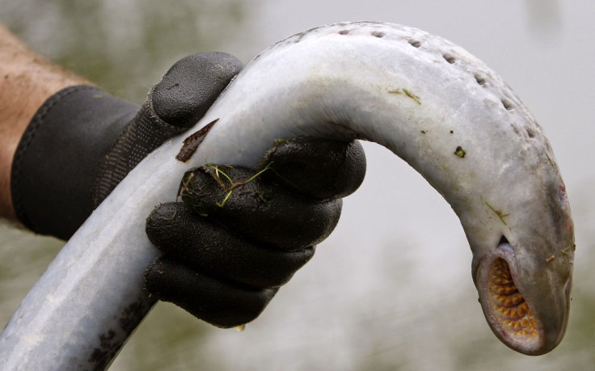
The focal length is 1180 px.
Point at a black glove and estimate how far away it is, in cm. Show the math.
Location: (188, 240)
Edges: (23, 136), (327, 235)
Span in the image = sqrt((327 - 23)**2 + (235 - 136)**2) = 320 px
Actual span ~ 17.5 cm
Distance = focal length * actual span / span in the image = 1180 * 17.5 / 320 = 64.5 cm
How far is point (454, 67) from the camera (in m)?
0.553
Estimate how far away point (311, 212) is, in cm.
64.4
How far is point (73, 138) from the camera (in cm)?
81.9
